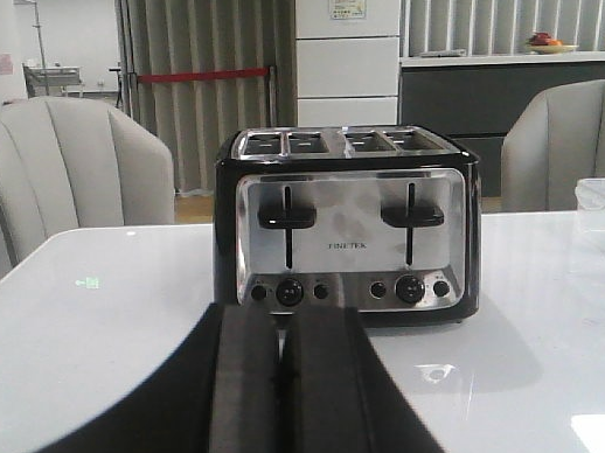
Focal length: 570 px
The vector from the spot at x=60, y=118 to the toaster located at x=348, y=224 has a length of 1.22 meters.
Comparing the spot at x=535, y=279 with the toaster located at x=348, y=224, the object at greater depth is the spot at x=535, y=279.
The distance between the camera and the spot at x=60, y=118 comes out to 1.51 meters.
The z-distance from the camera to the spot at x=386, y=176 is 0.52 meters.
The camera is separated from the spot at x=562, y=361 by 0.52 meters.
